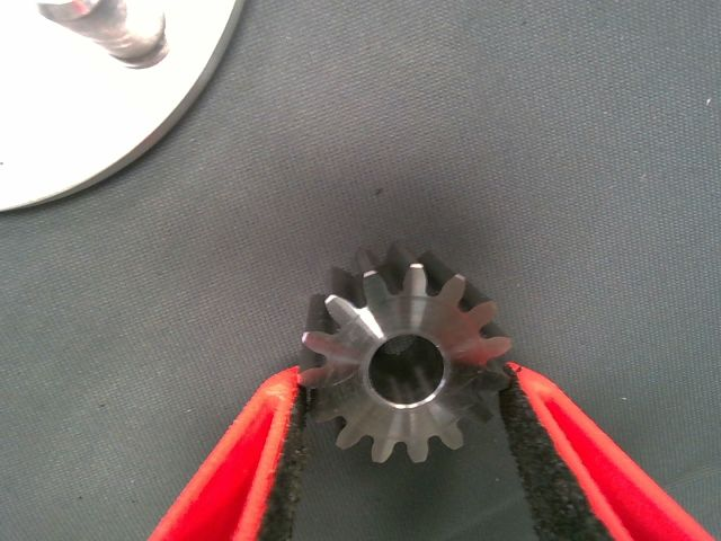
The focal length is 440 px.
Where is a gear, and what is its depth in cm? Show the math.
Position in the image: (407, 355)
Edge pixels: (356, 442), (429, 294)
Span in pixels = sqrt((429 - 356)^2 + (442 - 294)^2) = 165 px
Actual span ≈ 3.4 cm
Distance = focal length * actual span / span in pixels = 440 * 3.4 / 165 = 9.1 cm
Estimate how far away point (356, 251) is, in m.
0.103
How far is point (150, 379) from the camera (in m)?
0.106
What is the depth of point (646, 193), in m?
0.107
